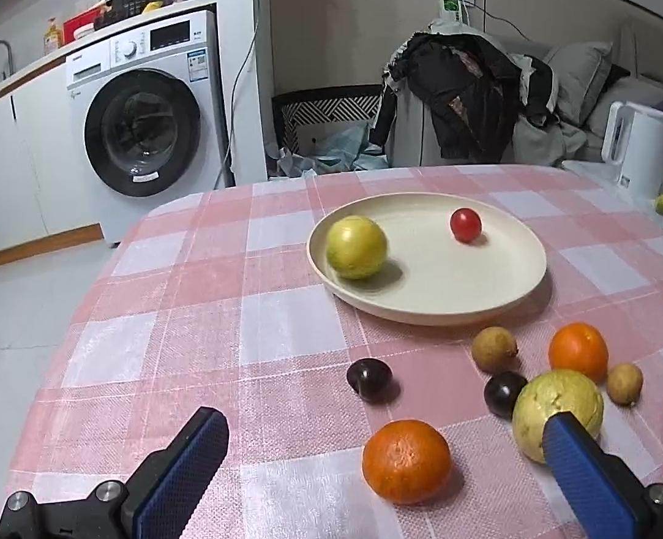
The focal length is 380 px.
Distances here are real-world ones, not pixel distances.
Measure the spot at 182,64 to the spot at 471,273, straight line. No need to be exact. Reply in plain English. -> I get 1445 mm.
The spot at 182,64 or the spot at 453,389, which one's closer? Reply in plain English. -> Going with the spot at 453,389.
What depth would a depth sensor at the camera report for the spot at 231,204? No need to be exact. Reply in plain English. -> Approximately 562 mm.
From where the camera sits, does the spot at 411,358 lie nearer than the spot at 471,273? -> Yes
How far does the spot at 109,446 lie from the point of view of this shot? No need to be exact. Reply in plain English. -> Close to 218 mm.
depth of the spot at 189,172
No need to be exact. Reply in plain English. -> It's roughly 1551 mm from the lens.
